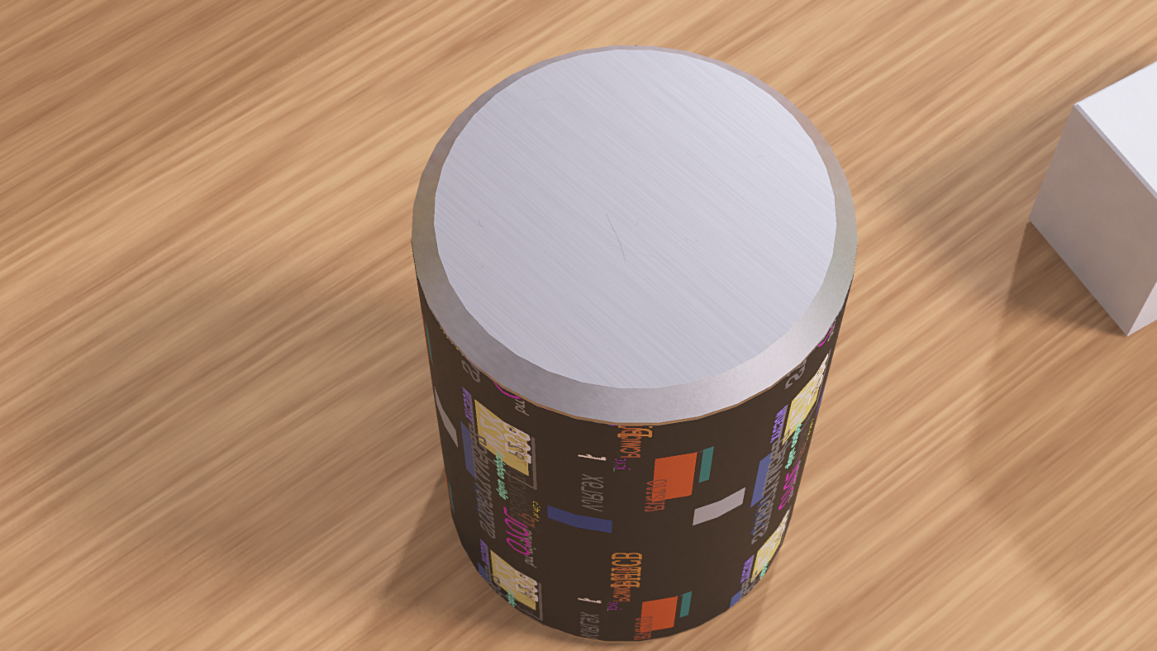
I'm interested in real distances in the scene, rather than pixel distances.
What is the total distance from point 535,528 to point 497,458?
22 millimetres

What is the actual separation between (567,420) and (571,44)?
0.612ft

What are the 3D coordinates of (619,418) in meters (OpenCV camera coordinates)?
(0.006, 0.015, 0.288)

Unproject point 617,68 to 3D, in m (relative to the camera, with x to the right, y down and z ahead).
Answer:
(0.007, -0.044, 0.317)

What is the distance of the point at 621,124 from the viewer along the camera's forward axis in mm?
311

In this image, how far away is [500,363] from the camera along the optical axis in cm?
29.1

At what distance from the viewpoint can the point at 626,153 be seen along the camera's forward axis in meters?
0.309

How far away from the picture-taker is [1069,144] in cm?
40.1

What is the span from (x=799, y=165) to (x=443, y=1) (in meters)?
0.180

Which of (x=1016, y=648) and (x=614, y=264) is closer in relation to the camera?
(x=614, y=264)

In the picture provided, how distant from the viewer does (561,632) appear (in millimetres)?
379

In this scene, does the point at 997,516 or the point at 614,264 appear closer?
the point at 614,264

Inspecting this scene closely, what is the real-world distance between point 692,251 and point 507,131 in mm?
38

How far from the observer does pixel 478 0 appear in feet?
1.522

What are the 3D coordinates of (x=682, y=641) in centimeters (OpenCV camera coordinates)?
(2.1, 6.5, 38.2)

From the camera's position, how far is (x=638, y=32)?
459 millimetres

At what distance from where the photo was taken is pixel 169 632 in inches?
15.07

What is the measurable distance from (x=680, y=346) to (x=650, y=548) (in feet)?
0.186

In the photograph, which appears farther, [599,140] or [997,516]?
[997,516]

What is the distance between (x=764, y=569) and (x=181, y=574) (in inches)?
4.82

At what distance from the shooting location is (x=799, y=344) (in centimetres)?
29.3
